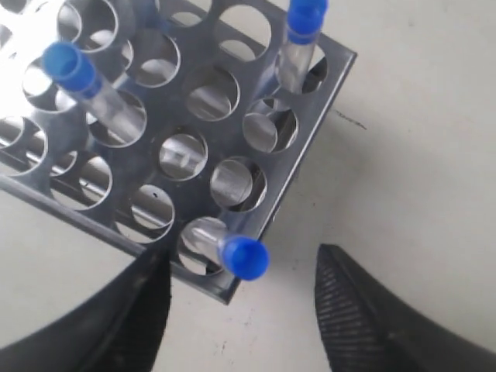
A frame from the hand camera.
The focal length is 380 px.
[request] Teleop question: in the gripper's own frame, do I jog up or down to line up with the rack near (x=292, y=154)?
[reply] Move up.
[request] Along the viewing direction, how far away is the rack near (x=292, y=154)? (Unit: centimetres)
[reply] Roughly 14.7 centimeters from the viewpoint.
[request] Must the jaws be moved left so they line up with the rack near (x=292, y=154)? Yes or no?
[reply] No
